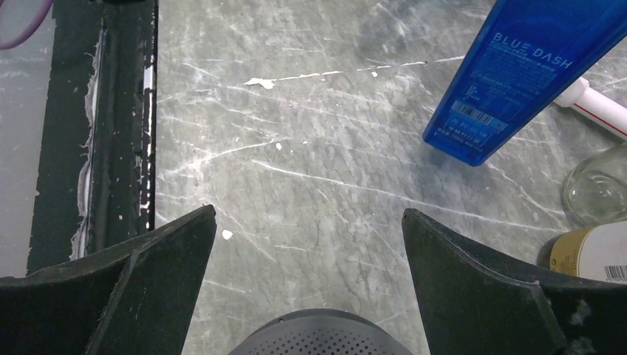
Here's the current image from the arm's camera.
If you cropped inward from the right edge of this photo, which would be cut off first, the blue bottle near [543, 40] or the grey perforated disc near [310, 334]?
the blue bottle
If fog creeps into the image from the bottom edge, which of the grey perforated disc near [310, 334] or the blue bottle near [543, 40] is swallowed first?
the grey perforated disc
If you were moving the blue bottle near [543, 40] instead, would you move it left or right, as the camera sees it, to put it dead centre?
left
